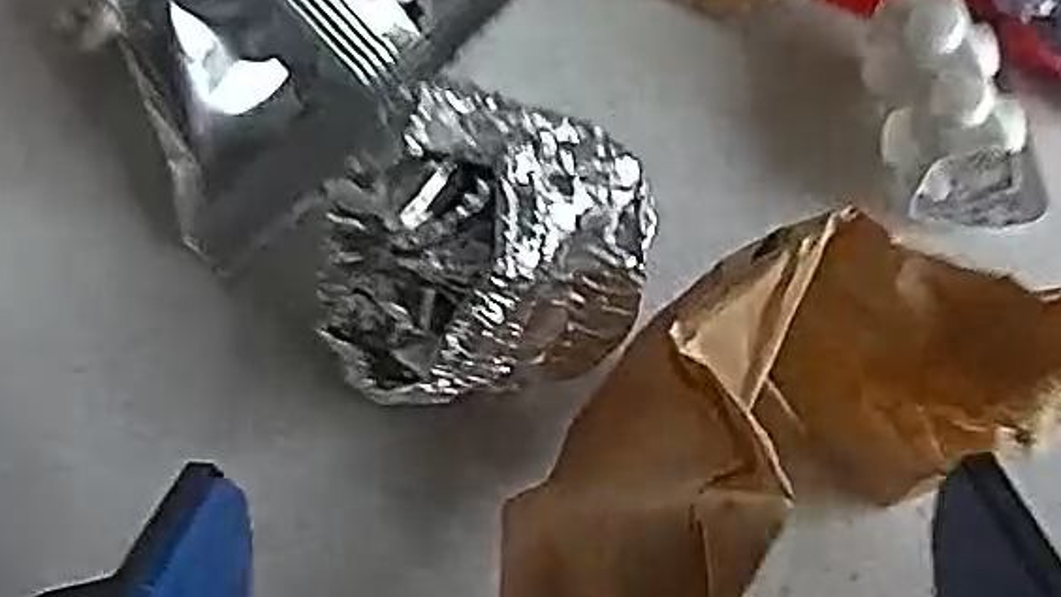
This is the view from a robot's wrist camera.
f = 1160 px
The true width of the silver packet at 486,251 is 4.5 cm.
